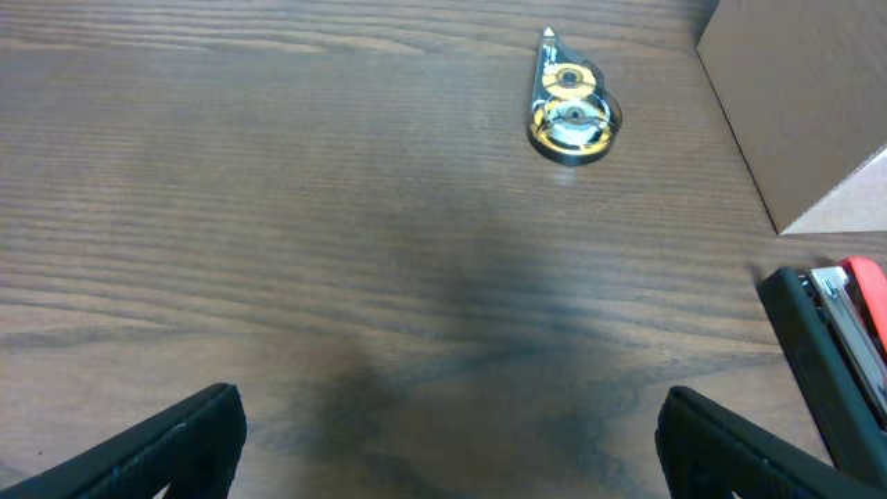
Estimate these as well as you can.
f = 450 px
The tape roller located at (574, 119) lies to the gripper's right.
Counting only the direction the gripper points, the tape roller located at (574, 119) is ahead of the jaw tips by 16 centimetres.
